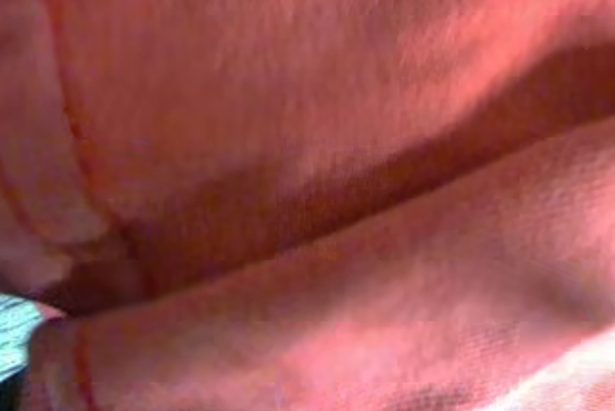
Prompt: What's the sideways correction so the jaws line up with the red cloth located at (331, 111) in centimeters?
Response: left by 0.8 centimeters

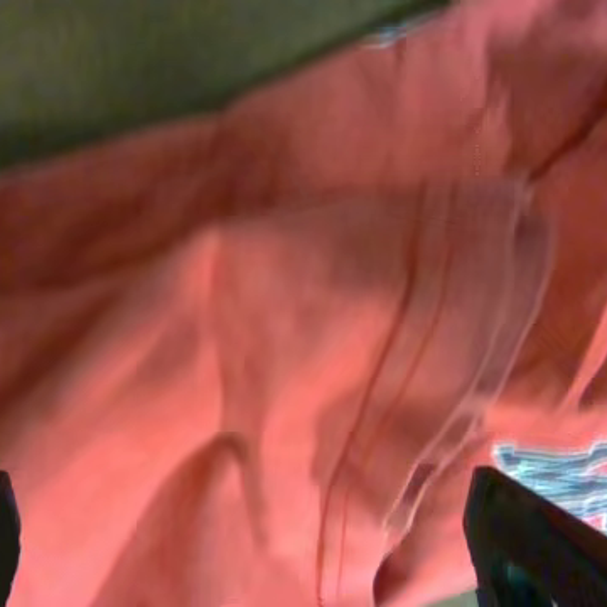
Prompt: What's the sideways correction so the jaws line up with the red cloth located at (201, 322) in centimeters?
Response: left by 1.2 centimeters

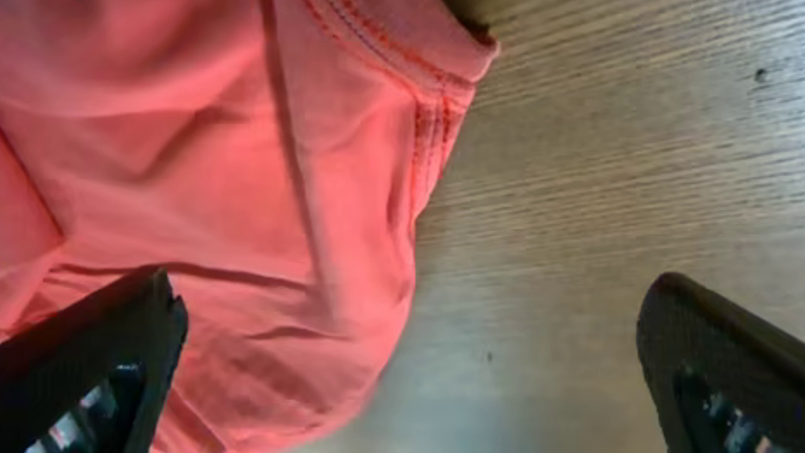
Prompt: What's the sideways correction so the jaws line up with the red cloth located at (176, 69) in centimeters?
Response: left by 5.8 centimeters

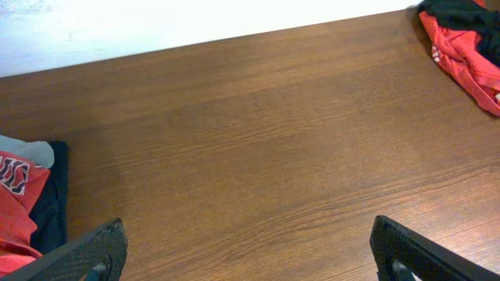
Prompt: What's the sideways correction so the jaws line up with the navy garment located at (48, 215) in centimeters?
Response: left by 27.4 centimeters

